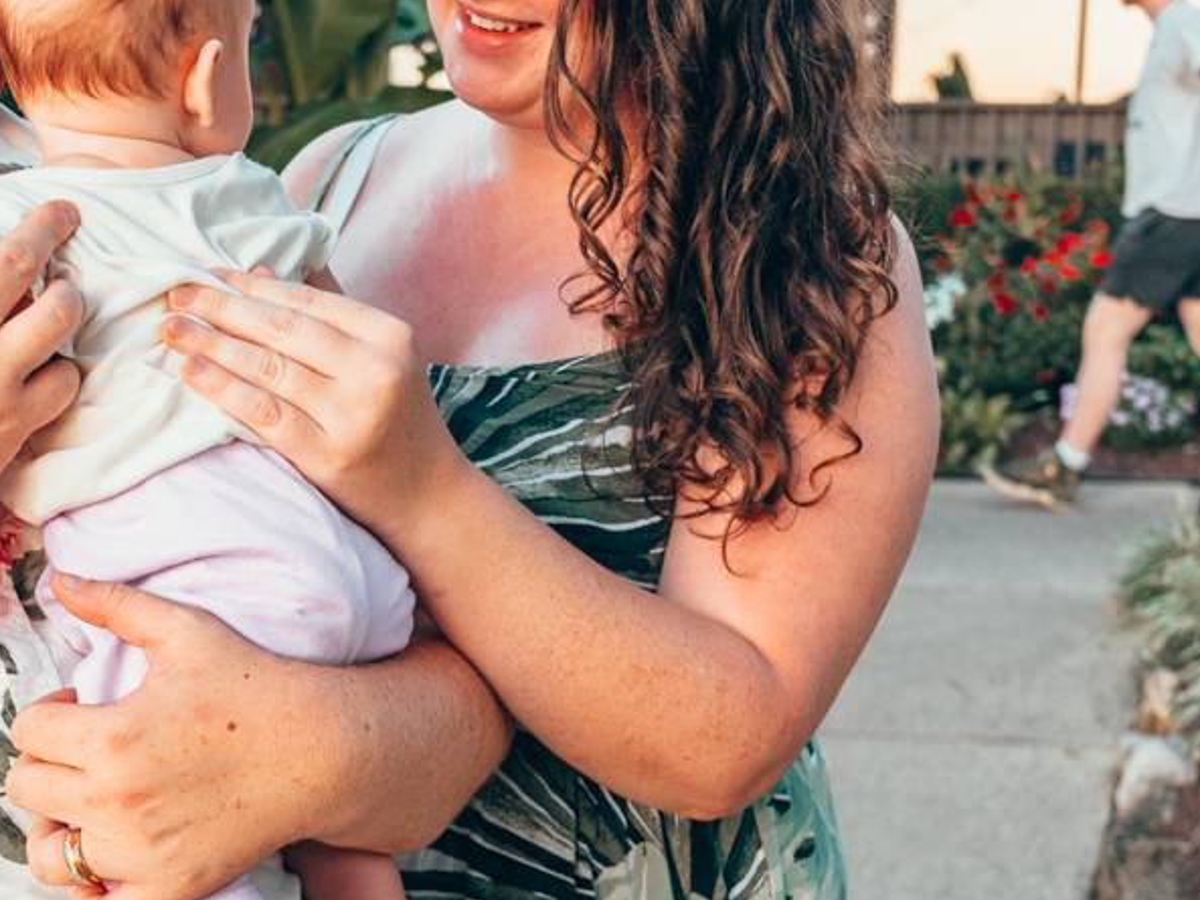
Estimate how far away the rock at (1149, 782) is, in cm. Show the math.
Opposite edges: (1136, 733), (1136, 815)
Physical size ≈ 21.6 cm
Apparent size = 815 - 733 = 82 px
Focal length ≈ 2250 px
Distance = focal length × physical size / apparent size = 2250 × 21.6 / 82 = 592.7 cm
